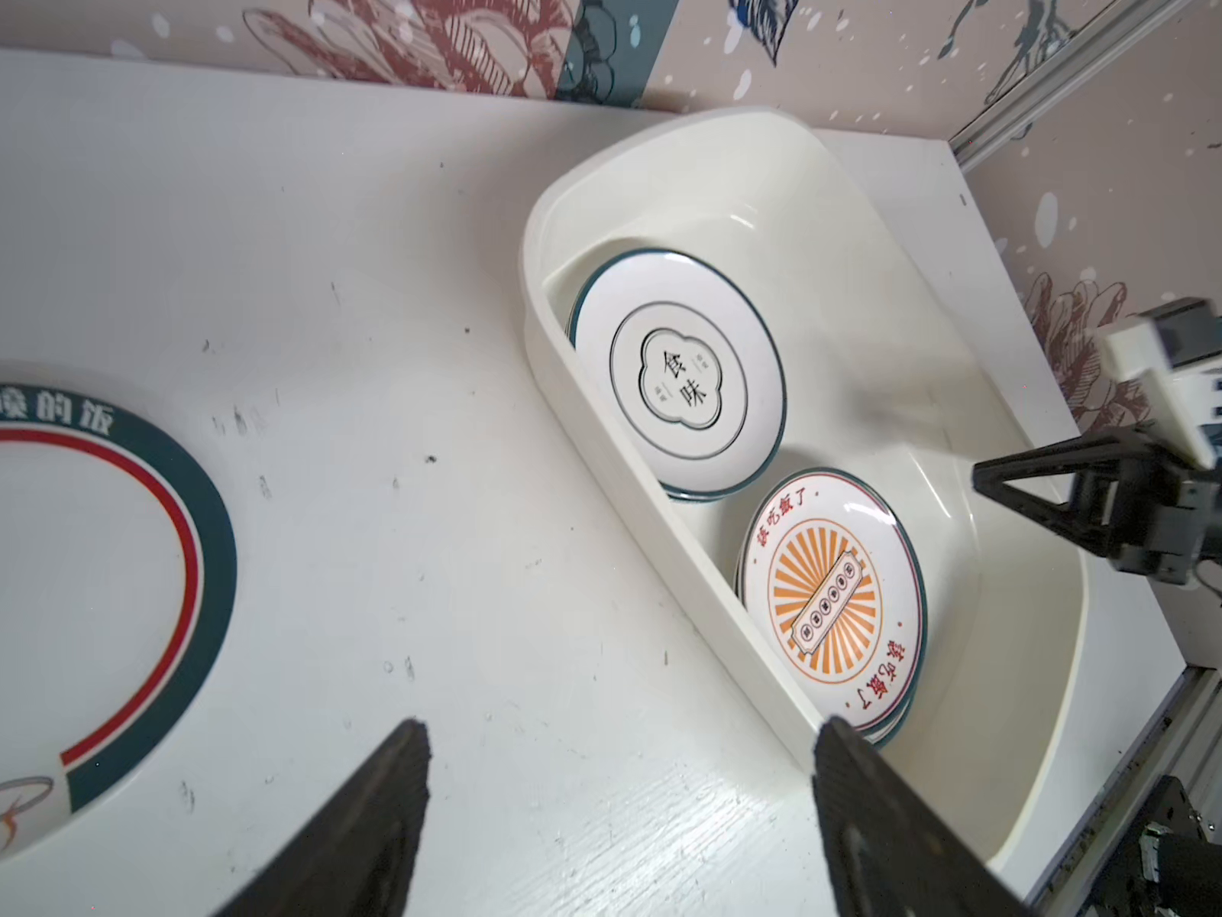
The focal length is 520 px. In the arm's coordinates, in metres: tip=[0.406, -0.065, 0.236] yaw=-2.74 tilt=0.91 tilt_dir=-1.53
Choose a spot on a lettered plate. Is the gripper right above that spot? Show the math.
Lettered plate: pixel (60, 529)
Going straight down, the gripper lands at: (447, 688)
Error right in the image ≈ -0.175 m
Error up in the image ≈ 0.066 m
Image right, in the arm's axes = (cos(yaw), sin(yaw)) = (cos(-2.74), sin(-2.74)) = (-0.920, -0.391)
Image up, in the arm's axes = (-sin(yaw), cos(yaw)) = (0.391, -0.920)
Move = error right × image right + error up × image up = -0.175 × (-0.920, -0.391) + 0.066 × (0.391, -0.920) = (0.187, 0.008) m
Goal = tip + move = (0.406, -0.065) + (0.187, 0.008) = (0.593, -0.057) m
Length of the move = √(0.187² + 0.008²) = 0.187 m
Lined up (within 0.02 m)? 0.187 ≥ 0.02, so no
